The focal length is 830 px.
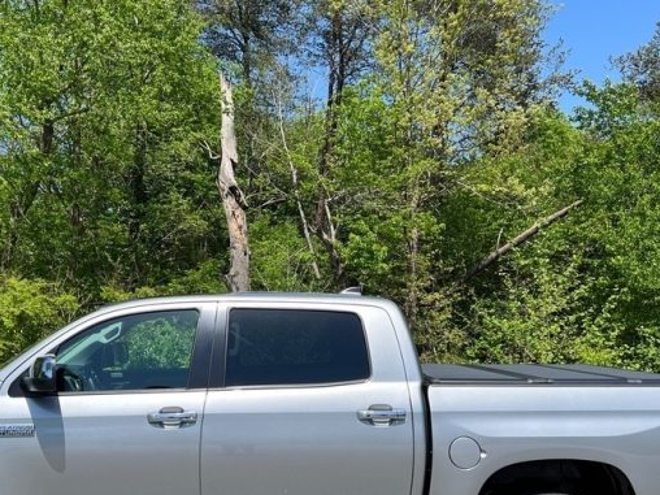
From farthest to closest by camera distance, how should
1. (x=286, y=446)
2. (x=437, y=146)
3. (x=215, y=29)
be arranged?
1. (x=215, y=29)
2. (x=437, y=146)
3. (x=286, y=446)

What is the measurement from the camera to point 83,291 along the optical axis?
718 inches

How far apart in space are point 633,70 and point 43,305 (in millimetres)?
25475

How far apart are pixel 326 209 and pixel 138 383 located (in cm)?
1699

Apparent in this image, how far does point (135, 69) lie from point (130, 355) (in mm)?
13447

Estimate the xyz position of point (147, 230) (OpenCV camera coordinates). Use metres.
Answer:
(-4.76, -0.44, 21.39)

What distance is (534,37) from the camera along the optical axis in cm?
2540

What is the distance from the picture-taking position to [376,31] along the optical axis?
2325 centimetres

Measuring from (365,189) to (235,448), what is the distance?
54.3 feet

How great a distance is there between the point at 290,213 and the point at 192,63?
21.8ft

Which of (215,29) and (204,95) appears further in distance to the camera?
(215,29)

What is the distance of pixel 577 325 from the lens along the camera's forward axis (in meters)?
18.6

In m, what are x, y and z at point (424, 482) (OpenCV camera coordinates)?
(0.51, 1.27, 4.52)

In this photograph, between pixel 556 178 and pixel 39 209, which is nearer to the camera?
pixel 39 209

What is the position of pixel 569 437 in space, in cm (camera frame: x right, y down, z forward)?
(130, 103, 461)

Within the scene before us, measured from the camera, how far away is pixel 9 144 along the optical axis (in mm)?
17228

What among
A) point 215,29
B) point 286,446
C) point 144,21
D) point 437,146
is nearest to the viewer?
point 286,446

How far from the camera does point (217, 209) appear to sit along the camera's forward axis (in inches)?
918

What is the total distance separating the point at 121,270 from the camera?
19225mm

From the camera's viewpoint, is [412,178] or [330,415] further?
[412,178]

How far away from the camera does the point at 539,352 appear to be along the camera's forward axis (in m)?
15.2

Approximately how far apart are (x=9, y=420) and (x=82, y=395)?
0.41 meters

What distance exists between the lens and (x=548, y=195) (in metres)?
21.7
